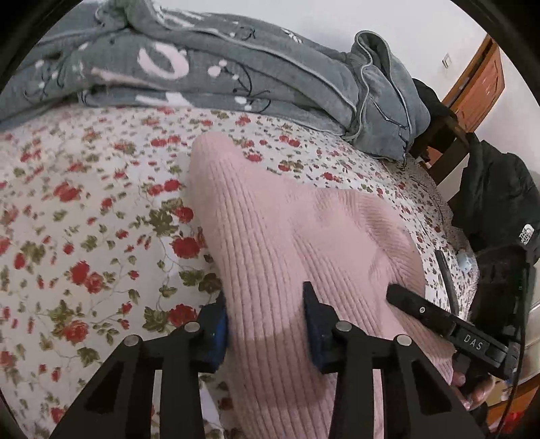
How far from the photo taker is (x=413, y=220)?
37.1 cm

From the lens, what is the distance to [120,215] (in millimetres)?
151

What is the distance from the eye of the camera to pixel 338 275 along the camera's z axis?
0.133 m

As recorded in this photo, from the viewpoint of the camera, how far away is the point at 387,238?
0.596ft

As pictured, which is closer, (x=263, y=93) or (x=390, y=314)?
(x=390, y=314)

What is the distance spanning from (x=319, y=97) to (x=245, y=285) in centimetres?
42.7

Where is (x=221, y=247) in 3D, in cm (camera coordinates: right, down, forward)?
(-2.6, 0.7, 11.7)

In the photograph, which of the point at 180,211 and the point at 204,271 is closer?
the point at 204,271

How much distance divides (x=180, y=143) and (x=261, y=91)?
20.7cm

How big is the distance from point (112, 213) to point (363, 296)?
21.4 centimetres

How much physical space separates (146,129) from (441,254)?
1.915 feet

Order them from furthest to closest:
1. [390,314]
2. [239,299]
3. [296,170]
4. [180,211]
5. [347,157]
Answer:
[347,157] > [296,170] > [180,211] > [390,314] > [239,299]

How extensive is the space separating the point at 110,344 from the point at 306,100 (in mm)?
494

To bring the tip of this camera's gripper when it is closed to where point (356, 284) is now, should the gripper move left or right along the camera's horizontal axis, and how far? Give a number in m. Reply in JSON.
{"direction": "right", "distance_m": 0.062}

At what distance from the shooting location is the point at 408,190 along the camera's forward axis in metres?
0.496

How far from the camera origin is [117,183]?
0.168m

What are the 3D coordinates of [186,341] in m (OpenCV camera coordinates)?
(-0.031, 0.041, 0.068)

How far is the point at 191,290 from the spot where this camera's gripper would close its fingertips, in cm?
5.7

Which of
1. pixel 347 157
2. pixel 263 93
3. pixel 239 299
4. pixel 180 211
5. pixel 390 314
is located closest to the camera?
pixel 239 299

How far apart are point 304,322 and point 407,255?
14.2 centimetres

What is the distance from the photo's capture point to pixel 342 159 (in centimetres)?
39.5

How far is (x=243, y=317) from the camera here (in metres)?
0.093

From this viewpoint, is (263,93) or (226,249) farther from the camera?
(263,93)

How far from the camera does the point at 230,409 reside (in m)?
0.098

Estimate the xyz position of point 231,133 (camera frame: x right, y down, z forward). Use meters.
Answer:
(-0.054, -0.158, 0.293)

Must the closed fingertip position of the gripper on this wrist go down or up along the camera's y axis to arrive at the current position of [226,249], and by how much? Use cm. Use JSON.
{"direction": "up", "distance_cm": 2.7}

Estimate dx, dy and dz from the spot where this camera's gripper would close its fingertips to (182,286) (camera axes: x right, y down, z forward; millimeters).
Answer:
(-62, 3, 11)
